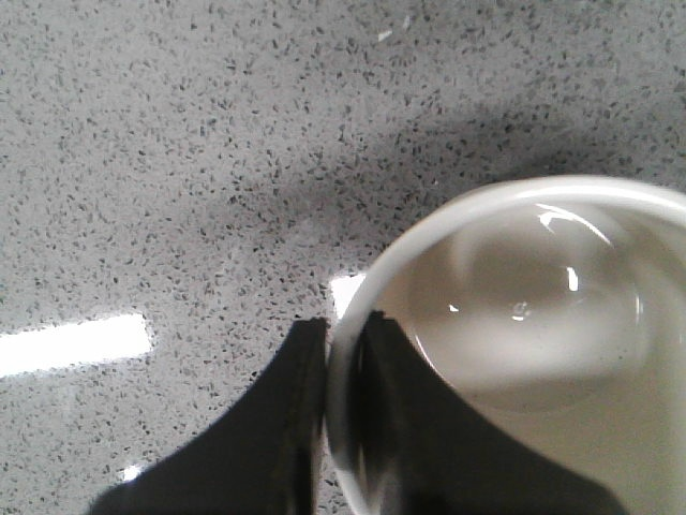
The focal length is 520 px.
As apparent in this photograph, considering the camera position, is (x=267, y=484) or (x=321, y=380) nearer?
(x=267, y=484)

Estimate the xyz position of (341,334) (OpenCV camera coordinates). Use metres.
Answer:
(-0.001, 0.021, 0.110)

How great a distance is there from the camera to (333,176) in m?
0.19

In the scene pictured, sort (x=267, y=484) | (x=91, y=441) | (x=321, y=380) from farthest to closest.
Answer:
(x=91, y=441) > (x=321, y=380) > (x=267, y=484)

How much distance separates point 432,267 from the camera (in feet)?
0.61

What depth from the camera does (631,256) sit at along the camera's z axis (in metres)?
0.16

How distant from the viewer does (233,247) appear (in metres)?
0.21

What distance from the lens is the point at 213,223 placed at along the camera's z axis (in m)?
0.21

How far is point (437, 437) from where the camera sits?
2.85 inches

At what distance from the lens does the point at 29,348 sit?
0.24m

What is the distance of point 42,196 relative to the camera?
0.22 metres

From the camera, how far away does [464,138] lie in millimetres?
182

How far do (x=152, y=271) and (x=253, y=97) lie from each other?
0.271 ft

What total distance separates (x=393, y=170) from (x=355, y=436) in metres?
0.10

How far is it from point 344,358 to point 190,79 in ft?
0.45

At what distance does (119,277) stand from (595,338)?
18.3 cm

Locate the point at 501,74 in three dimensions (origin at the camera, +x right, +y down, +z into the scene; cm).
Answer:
(5.3, -5.3, 17.6)

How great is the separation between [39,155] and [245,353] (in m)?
0.12

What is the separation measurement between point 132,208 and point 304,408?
0.522 ft

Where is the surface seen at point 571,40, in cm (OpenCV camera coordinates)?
(7.3, -6.2, 17.0)

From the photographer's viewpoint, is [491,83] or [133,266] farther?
[133,266]

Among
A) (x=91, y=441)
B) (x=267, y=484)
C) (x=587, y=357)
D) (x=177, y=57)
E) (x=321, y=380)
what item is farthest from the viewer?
(x=91, y=441)

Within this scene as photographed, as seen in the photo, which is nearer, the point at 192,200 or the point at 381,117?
the point at 381,117
